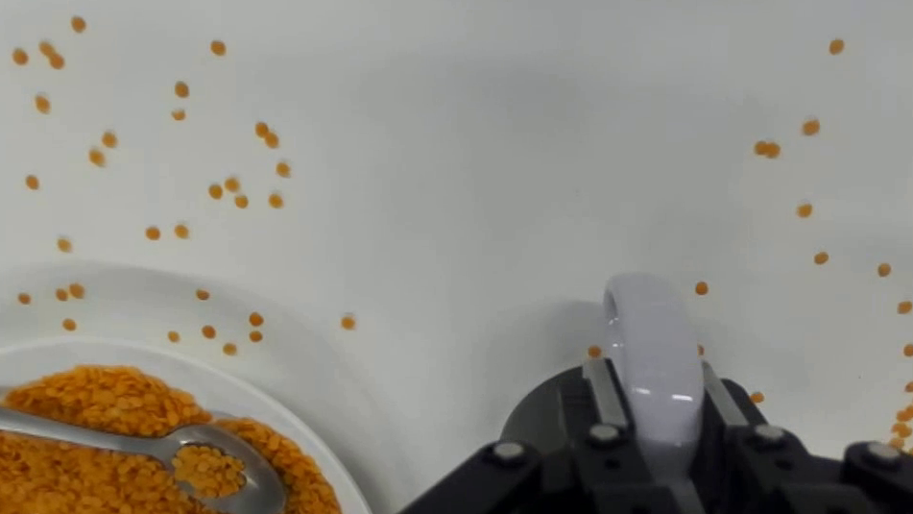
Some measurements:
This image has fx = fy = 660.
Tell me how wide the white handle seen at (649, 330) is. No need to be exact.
Approximately 2cm
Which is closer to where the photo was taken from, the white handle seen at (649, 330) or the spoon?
The white handle
